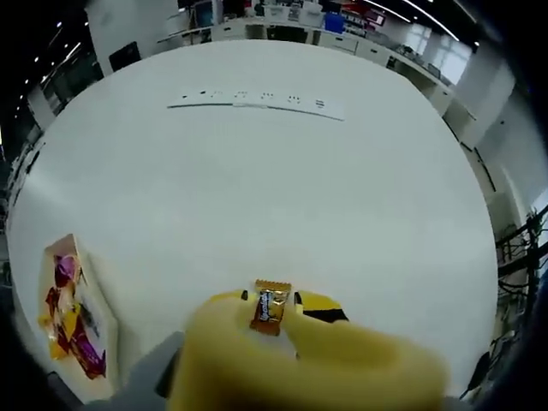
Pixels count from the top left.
How far back from the lens is the spot at (241, 287)?
Answer: About 0.132 m from the camera.
At what distance from the camera does the spot at (209, 185) appear?
Answer: 0.172 m from the camera.
Can you tell how far the spot at (391, 223) is from the camera?
Answer: About 0.163 m from the camera.
Is the spot at (299, 86) farther from the camera than the spot at (145, 206)?
Answer: Yes.
How far from the camera would you say the spot at (252, 119) is?
Answer: 0.220 m, roughly.
